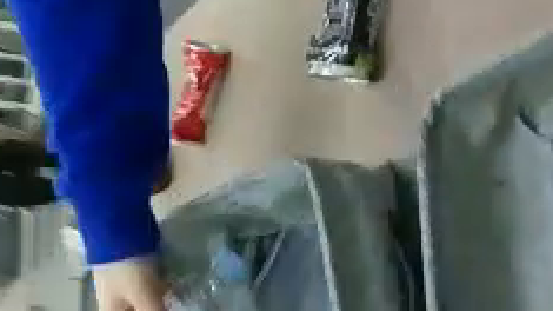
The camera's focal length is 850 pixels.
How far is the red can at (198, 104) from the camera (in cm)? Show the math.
Real size ~ 12.4 cm
Endpoints: (192, 142), (209, 42)
Size in pixels = sqrt((209 - 192)**2 + (142 - 42)**2) = 101 px
Distance from the camera = focal length * real size / size in pixels = 850 * 12.4 / 101 = 104.4 cm
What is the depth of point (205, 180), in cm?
99.6
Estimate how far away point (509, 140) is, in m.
0.52
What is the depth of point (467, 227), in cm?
50.6
